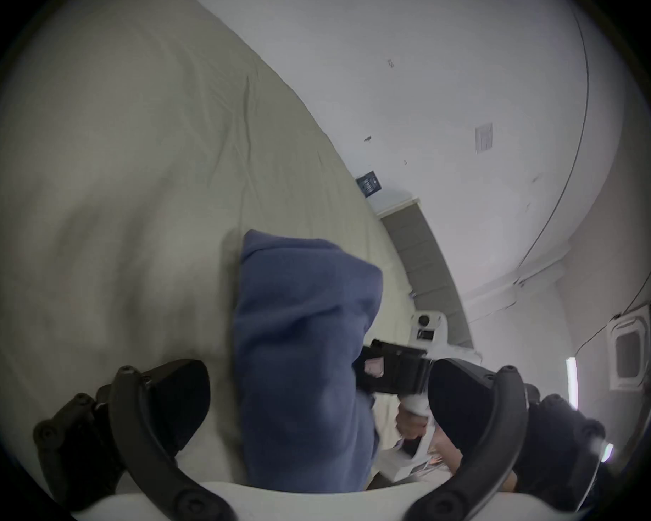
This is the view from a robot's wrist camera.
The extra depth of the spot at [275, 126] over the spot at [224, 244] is 148 mm.
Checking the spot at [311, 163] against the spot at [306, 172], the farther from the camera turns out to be the spot at [311, 163].
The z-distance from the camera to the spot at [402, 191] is 1296 mm.
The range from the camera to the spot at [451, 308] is 952 mm.
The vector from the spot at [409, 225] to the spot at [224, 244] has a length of 1348 mm.
